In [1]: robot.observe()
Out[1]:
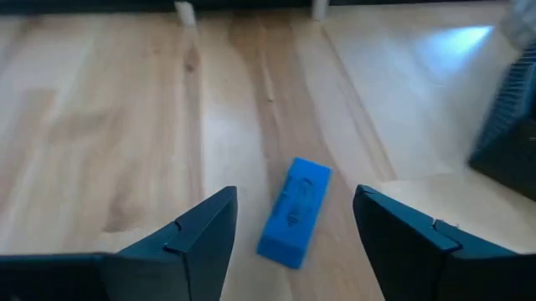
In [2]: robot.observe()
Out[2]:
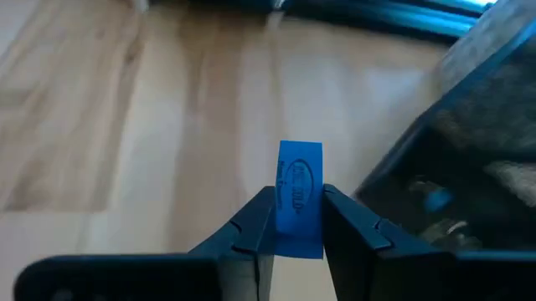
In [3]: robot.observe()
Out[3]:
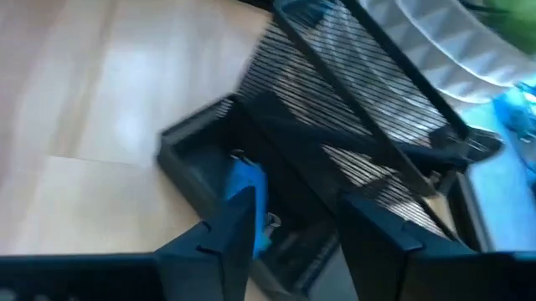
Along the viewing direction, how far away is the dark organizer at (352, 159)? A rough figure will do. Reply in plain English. 14 cm or so.
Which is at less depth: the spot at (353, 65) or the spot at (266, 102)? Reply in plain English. The spot at (266, 102), it seems.
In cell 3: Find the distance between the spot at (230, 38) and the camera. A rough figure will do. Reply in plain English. Depth: 23 cm.
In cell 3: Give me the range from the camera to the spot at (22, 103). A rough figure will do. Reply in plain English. The depth is 15 cm.
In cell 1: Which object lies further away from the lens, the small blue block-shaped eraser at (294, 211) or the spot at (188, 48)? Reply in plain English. The spot at (188, 48) sits farther back.
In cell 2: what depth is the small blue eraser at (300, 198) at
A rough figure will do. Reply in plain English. Looks like 10 cm.
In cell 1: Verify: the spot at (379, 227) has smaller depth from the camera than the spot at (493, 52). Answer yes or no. yes
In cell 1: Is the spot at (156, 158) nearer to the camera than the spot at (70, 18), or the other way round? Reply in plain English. Looks like the spot at (156, 158).
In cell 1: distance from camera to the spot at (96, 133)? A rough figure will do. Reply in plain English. 15 cm, roughly.
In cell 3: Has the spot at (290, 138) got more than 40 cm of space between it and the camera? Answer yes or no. no
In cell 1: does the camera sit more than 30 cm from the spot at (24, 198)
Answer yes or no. no
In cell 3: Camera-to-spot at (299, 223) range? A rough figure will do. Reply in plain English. Roughly 17 cm from the viewpoint.
